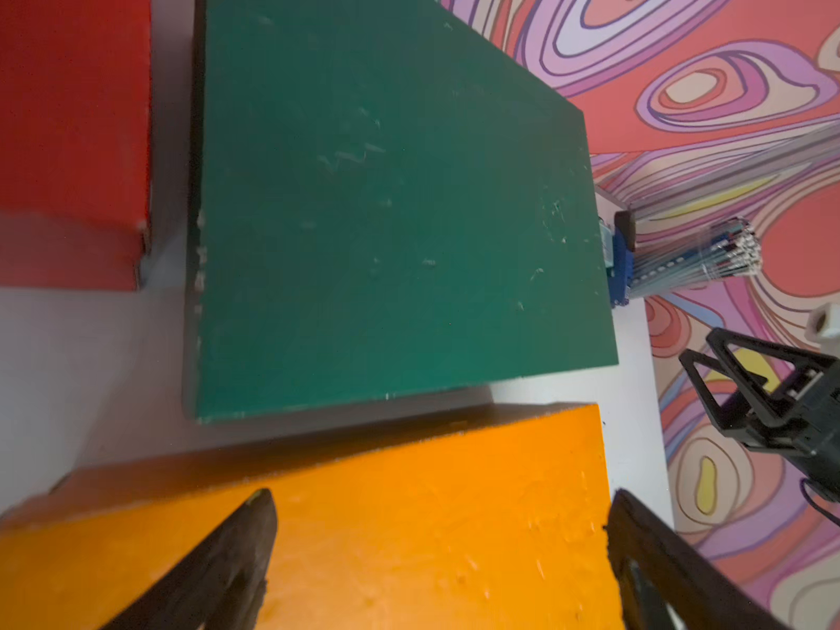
<question>Ignoring left-right and up-down, how far ahead of the fingers along the tool axis is the dark green shoebox near 397,245 (inches)? Answer in a sentence.</question>
<answer>The dark green shoebox near 397,245 lies ahead of the gripper tips, along the gripper axis, by 4.9 inches.</answer>
<question>How far into the scene is the red shoebox near 40,69, counting from the camera (inches)? Answer in a sentence.</question>
<answer>The red shoebox near 40,69 is at a depth of 4.5 inches.</answer>
<question>I need to center on the red shoebox near 40,69. Shift left or right? Answer in a sentence.</question>
<answer>With the gripper as reference, the red shoebox near 40,69 sits to the left.</answer>
<question>Relative to where the hand is now, is the dark green shoebox near 397,245 left or right? Answer in a sentence.</question>
<answer>To reach the dark green shoebox near 397,245, the hand has to go left.</answer>
